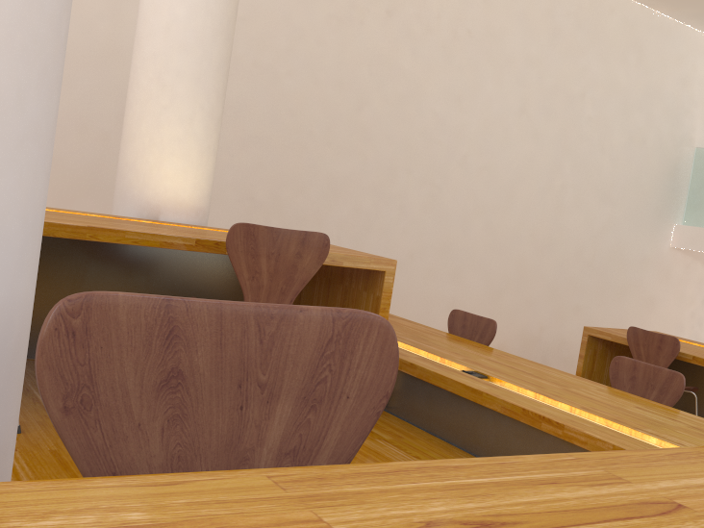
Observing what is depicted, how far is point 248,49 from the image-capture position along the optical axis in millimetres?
5660

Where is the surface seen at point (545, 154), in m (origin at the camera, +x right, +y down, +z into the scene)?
(1.65, -0.93, 7.20)

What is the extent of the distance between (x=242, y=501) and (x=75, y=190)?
4.95m

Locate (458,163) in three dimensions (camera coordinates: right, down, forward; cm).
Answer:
(84, -79, 672)

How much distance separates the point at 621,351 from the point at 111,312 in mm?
5502

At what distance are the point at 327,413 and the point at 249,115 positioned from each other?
4.99 m

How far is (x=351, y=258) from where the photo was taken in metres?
3.30

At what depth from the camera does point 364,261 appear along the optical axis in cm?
334

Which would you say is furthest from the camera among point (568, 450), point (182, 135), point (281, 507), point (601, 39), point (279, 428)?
point (601, 39)

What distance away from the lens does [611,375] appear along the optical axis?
376 centimetres

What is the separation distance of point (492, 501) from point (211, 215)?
5.18 m

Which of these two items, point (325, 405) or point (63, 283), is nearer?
point (325, 405)

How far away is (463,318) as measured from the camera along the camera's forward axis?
4.61m

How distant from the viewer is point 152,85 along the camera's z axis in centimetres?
367

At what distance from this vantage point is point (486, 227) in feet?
22.8

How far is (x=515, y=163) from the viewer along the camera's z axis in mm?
7030

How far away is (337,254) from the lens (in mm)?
3267

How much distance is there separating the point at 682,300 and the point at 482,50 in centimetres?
353

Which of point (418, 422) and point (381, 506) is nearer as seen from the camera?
point (381, 506)

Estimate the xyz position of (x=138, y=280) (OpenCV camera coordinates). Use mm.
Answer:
(-897, 69, 3622)

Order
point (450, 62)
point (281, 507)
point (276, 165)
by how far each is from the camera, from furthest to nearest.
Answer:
point (450, 62) > point (276, 165) > point (281, 507)

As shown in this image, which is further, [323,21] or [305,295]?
[323,21]

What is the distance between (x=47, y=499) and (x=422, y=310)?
6263 millimetres
